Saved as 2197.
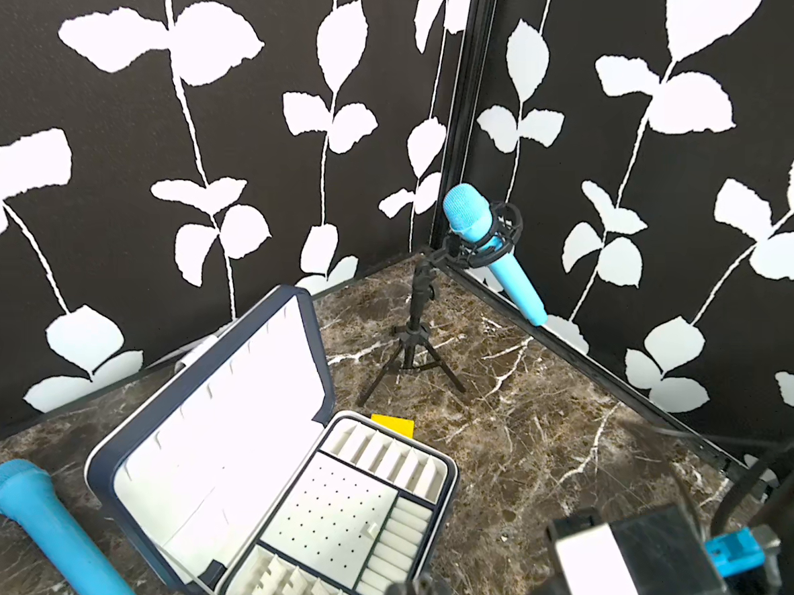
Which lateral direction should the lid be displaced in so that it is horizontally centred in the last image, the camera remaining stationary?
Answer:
Right.
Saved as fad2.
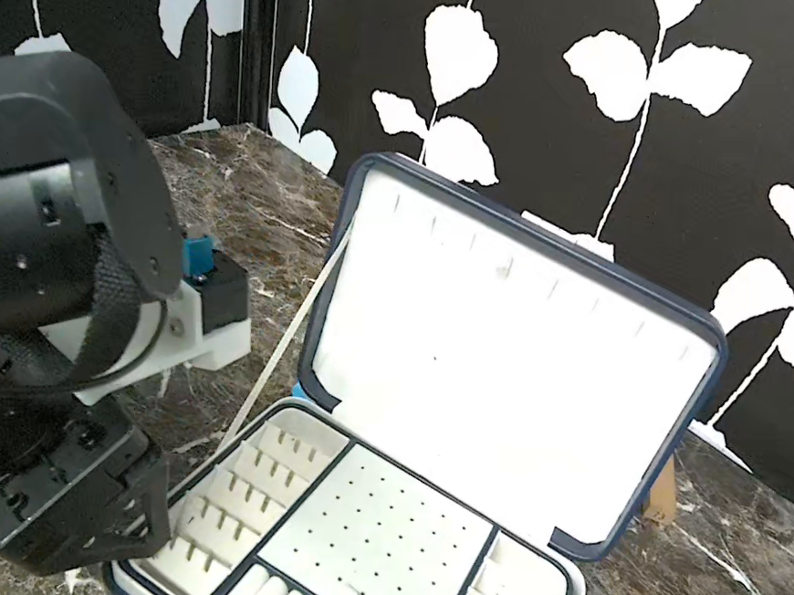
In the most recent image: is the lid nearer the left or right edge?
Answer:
Right.
